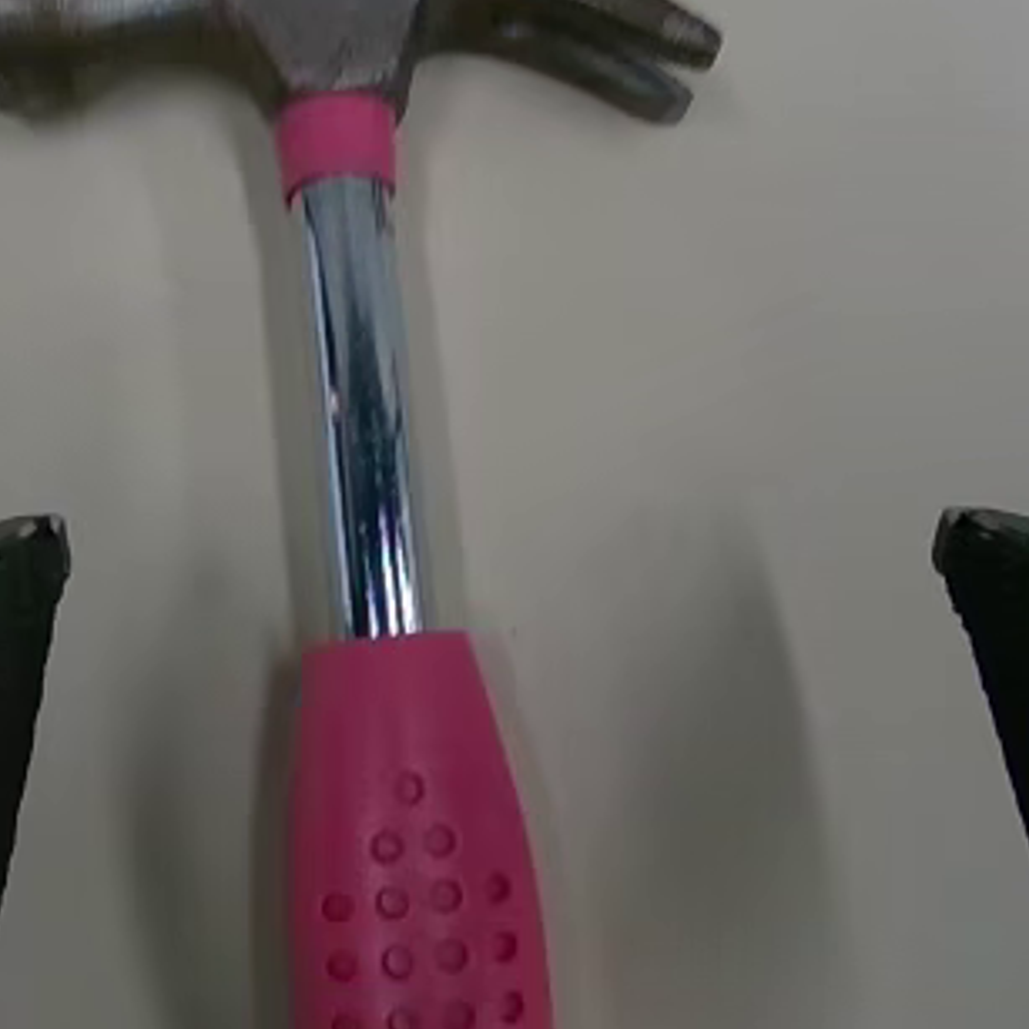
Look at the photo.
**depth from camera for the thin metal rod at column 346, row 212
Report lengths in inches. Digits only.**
5.1

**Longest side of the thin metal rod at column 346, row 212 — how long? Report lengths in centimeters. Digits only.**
4.5

